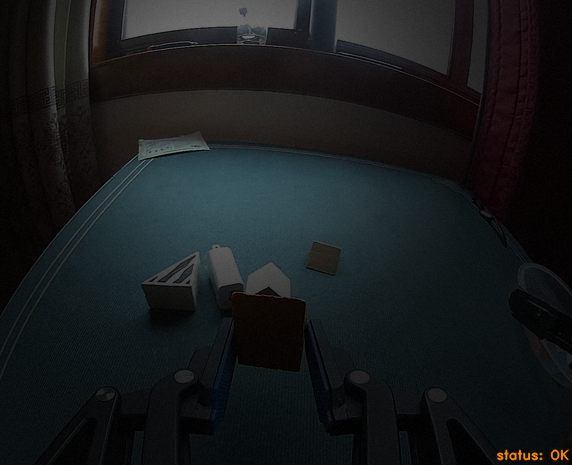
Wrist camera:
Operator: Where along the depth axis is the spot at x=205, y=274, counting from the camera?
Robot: 0.233 m
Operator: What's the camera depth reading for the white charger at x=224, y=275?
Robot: 0.197 m
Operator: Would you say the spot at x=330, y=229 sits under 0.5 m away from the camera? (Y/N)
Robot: Y
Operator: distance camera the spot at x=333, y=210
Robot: 0.361 m
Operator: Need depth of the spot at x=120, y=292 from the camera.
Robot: 0.198 m
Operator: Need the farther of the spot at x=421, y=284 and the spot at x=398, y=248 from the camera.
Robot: the spot at x=398, y=248
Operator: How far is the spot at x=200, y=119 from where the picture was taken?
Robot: 0.565 m
